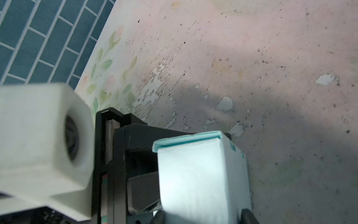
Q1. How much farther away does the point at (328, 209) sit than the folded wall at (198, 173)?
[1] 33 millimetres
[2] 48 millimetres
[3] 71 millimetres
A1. 1

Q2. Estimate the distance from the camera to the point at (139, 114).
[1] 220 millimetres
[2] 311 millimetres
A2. 2

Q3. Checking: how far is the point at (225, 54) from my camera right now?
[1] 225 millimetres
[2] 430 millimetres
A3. 1

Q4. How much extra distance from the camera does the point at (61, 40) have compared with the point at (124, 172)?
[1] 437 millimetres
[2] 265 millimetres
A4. 1

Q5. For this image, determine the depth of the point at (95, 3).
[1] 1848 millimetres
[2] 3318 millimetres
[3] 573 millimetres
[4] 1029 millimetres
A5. 3

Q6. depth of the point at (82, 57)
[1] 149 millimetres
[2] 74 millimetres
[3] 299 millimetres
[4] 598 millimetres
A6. 4

